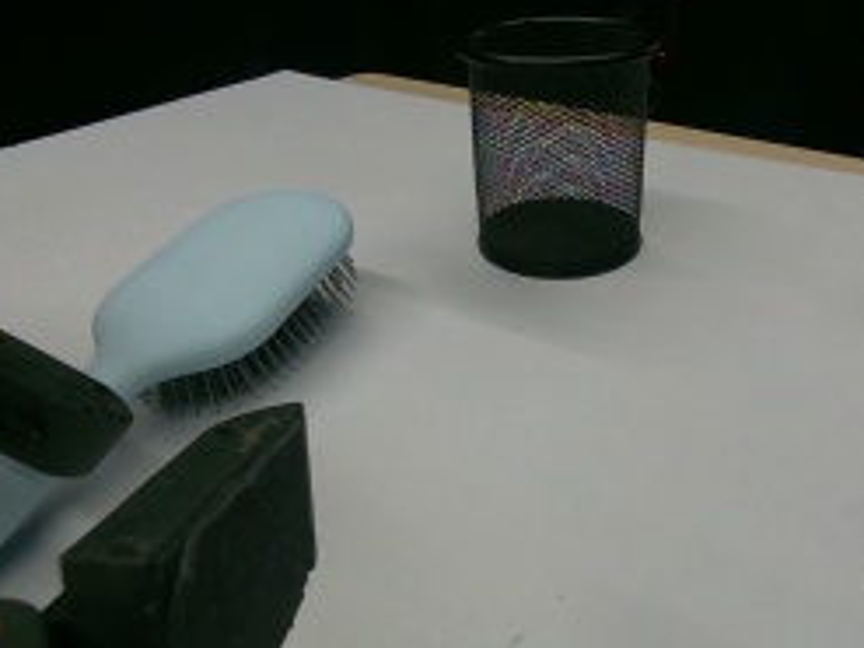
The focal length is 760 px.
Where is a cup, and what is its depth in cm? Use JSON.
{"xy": [557, 68], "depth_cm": 30.0}
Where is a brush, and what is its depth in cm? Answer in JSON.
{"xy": [215, 313], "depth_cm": 26.5}
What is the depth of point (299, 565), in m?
0.091
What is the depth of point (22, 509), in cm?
21.9
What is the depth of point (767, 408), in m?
0.278
